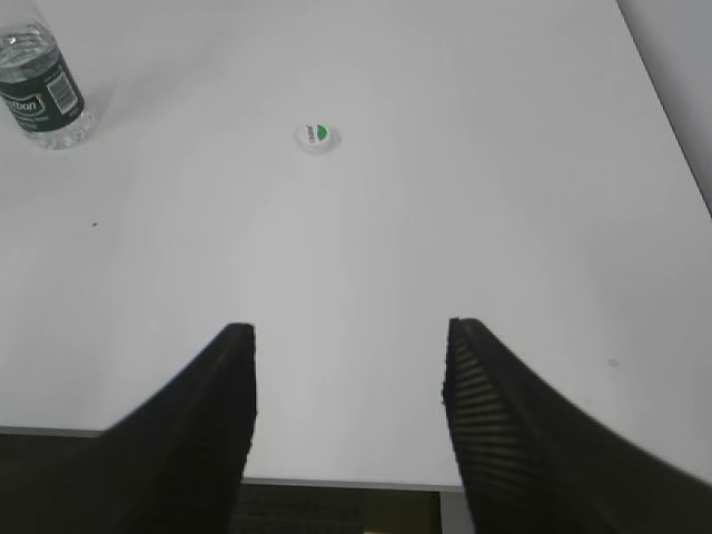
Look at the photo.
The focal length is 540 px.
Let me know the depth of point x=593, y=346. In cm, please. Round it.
It's about 40 centimeters away.

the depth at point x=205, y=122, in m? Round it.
I'd estimate 0.51 meters.

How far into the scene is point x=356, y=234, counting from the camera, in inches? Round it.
Approximately 18 inches.

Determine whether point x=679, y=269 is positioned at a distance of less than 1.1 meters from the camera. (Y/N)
Y

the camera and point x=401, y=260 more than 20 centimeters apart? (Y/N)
Y

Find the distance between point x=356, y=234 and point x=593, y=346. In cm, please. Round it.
About 20 centimeters apart.

